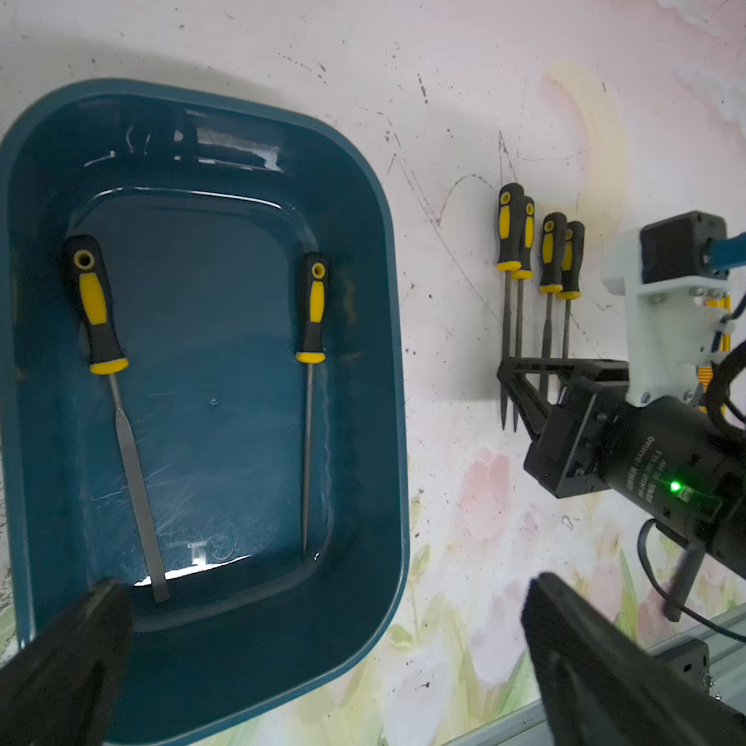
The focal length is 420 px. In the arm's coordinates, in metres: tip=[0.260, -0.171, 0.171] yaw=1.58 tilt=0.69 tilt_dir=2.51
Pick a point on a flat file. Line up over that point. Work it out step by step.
Flat file: pixel (122, 424)
Going straight down, the gripper lands at: (206, 477)
Offset right in the image ≈ -0.043 m
Offset up in the image ≈ 0.029 m
Image right, in the arm's axes = (cos(yaw), sin(yaw)) = (cos(1.58), sin(1.58)) = (-0.009, 1.000)
Image up, in the arm's axes = (-sin(yaw), cos(yaw)) = (-1.000, -0.009)
Move = offset right * image right + offset up * image up = -0.043 * (-0.009, 1.000) + 0.029 * (-1.000, -0.009) = (-0.029, -0.043) m
Target = tip + move = (0.260, -0.171) + (-0.029, -0.043) = (0.231, -0.214) m
Length of the move = sqrt((-0.029)^2 + (-0.043)^2) = 0.052 m
Lined up to begin with (within 0.02 m)? 0.052 >= 0.02, so no
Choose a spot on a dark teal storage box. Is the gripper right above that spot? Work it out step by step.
Dark teal storage box: pixel (365, 389)
Going straight down, the gripper lands at: (206, 477)
Offset right in the image ≈ 0.080 m
Offset up in the image ≈ 0.046 m
Image right, in the arm's axes = (cos(yaw), sin(yaw)) = (cos(1.58), sin(1.58)) = (-0.009, 1.000)
Image up, in the arm's axes = (-sin(yaw), cos(yaw)) = (-1.000, -0.009)
Move = offset right * image right + offset up * image up = 0.080 * (-0.009, 1.000) + 0.046 * (-1.000, -0.009) = (-0.047, 0.080) m
Target = tip + move = (0.260, -0.171) + (-0.047, 0.080) = (0.213, -0.091) m
Length of the move = sqrt((-0.047)^2 + 0.080^2) = 0.093 m
Lined up (within 0.02 m)? 0.093 >= 0.02, so no
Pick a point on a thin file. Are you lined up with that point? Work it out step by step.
Thin file: pixel (309, 401)
Going straight down, the gripper lands at: (206, 477)
Offset right in the image ≈ 0.060 m
Offset up in the image ≈ 0.039 m
Image right, in the arm's axes = (cos(yaw), sin(yaw)) = (cos(1.58), sin(1.58)) = (-0.009, 1.000)
Image up, in the arm's axes = (-sin(yaw), cos(yaw)) = (-1.000, -0.009)
Move = offset right * image right + offset up * image up = 0.060 * (-0.009, 1.000) + 0.039 * (-1.000, -0.009) = (-0.040, 0.060) m
Target = tip + move = (0.260, -0.171) + (-0.040, 0.060) = (0.220, -0.111) m
Length of the move = sqrt((-0.040)^2 + 0.060^2) = 0.072 m
Lined up (within 0.02 m)? 0.072 >= 0.02, so no
